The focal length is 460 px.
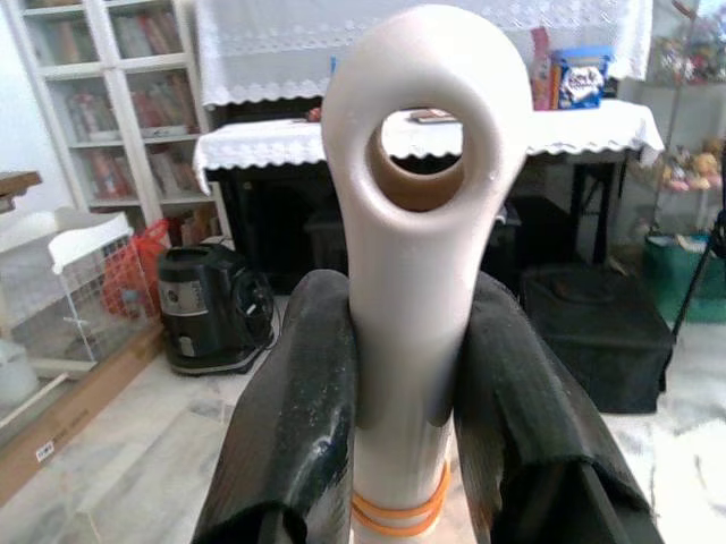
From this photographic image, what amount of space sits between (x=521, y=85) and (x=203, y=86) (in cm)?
174.6

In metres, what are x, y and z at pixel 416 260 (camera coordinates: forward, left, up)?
(0.065, -0.007, 0.001)

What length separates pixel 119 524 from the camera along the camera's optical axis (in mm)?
1008

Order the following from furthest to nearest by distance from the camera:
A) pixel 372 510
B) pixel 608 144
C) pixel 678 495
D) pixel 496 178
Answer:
pixel 608 144 → pixel 678 495 → pixel 372 510 → pixel 496 178

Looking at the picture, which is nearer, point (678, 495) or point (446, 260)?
point (446, 260)

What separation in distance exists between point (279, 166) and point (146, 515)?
1000mm

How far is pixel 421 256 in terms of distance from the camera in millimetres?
65

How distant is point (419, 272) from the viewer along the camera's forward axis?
66 mm

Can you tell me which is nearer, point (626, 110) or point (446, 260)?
point (446, 260)

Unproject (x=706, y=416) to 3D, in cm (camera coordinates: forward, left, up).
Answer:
(118.6, -87.4, -37.7)

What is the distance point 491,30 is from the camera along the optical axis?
7.5 cm

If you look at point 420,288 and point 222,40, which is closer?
point 420,288

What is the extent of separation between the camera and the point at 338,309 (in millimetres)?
77

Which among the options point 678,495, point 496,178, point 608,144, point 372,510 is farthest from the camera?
point 608,144

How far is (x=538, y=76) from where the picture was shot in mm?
1355

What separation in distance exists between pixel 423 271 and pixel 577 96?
148.8 centimetres

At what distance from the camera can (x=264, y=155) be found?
145.3 cm

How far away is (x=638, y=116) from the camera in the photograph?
4.145 ft

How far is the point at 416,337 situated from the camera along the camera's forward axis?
0.237 ft

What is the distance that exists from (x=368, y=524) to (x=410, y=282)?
65 millimetres

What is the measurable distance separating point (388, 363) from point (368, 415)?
0.015m

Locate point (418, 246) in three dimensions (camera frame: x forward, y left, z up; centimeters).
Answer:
(6.5, -0.7, 0.3)

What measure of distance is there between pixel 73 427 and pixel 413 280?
4.916 feet
